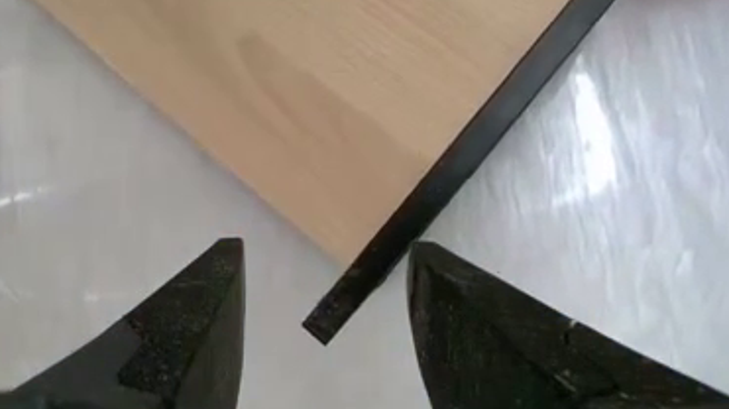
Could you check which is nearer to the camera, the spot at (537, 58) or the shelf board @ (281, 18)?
the spot at (537, 58)

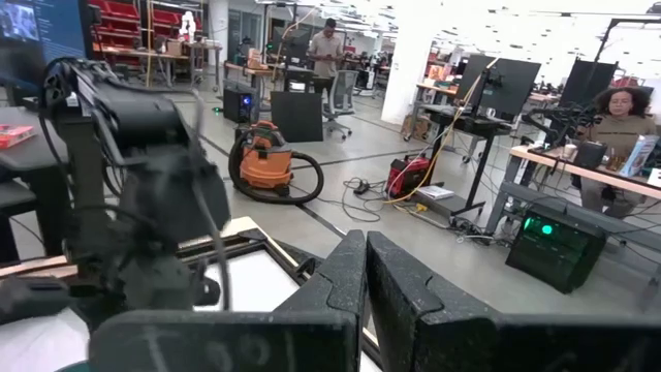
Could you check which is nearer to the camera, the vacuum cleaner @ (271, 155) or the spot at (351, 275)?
the spot at (351, 275)

